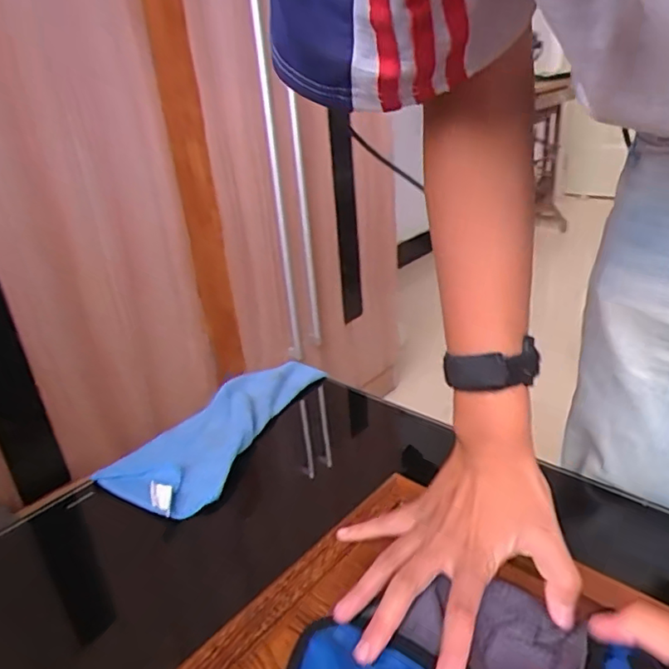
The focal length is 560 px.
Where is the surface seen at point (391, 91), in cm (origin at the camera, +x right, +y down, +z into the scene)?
(3.1, -13.2, 30.3)

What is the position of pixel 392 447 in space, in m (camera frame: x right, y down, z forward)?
(0.180, 0.353, 1.737)

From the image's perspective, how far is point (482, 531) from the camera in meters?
0.359

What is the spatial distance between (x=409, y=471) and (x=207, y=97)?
4.742 ft

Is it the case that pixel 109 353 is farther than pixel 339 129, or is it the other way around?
pixel 339 129

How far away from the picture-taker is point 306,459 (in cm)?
138.6

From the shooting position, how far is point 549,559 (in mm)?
340

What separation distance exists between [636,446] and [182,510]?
378mm

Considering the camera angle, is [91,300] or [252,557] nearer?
[91,300]

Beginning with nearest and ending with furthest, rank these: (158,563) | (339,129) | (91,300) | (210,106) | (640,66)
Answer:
(640,66)
(91,300)
(210,106)
(158,563)
(339,129)

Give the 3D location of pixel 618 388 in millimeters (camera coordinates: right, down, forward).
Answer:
(222, 42, 435)

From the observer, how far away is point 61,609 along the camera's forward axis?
965mm

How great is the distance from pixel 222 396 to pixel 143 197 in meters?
0.454

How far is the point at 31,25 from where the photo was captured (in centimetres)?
78.6

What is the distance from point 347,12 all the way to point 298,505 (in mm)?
1263

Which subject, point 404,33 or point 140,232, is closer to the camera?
point 404,33

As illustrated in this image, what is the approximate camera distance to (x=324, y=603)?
0.396m

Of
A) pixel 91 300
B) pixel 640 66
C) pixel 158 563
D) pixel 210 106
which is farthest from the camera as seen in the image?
pixel 158 563

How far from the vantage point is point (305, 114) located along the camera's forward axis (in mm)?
1112

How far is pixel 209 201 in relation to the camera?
3.346 ft

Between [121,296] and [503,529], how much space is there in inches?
29.35

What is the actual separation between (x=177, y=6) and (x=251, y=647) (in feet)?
3.116

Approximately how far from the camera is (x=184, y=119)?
946mm
